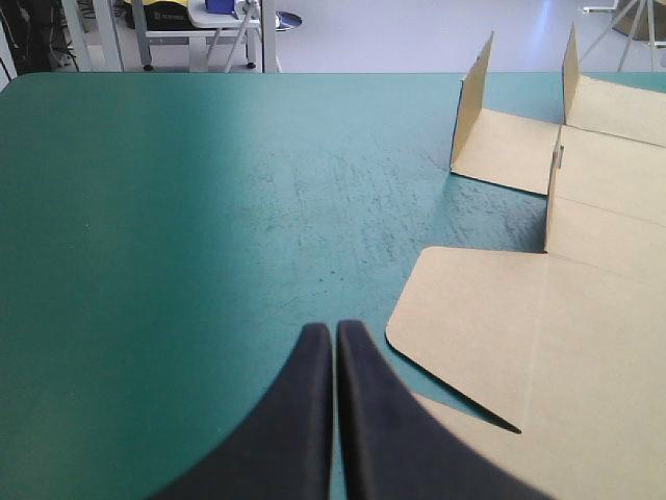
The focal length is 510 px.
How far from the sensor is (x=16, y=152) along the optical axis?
53.2cm

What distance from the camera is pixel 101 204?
470 mm

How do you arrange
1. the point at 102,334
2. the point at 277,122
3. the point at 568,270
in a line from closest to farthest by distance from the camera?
1. the point at 102,334
2. the point at 568,270
3. the point at 277,122

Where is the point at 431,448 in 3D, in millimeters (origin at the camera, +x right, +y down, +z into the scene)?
(14, 30, 69)

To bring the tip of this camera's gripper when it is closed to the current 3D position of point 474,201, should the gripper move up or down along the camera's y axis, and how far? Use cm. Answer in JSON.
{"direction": "up", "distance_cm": 5.4}

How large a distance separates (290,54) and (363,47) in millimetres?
450

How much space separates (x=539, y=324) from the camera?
1.245 ft

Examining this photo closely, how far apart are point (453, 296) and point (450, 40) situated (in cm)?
311.5

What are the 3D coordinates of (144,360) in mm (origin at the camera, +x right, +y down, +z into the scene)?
(-120, 89, 337)

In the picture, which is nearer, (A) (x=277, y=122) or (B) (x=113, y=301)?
(B) (x=113, y=301)

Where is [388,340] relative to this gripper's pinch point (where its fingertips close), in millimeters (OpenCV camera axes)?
(40, 50, 241)

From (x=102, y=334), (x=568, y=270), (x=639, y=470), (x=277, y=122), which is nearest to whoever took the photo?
(x=639, y=470)

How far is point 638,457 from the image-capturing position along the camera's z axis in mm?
300

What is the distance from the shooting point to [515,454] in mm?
298

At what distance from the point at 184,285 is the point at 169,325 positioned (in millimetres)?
40

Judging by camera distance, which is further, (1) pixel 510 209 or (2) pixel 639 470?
(1) pixel 510 209

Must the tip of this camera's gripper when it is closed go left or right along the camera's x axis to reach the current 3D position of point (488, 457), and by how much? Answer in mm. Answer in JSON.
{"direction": "right", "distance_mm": 89}

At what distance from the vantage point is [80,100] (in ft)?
2.093

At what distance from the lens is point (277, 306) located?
1.248 ft

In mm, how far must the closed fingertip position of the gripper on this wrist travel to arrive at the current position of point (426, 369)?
239

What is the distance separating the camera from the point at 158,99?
0.653 meters

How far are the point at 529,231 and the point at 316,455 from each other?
44.2 centimetres

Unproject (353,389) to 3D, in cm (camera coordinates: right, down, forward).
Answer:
(0.4, 2.8, 8.7)

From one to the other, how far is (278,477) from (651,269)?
0.464 meters

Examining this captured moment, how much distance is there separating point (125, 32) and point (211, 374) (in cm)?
306.7

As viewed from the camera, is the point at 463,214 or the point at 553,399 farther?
the point at 463,214

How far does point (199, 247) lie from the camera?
43.0 centimetres
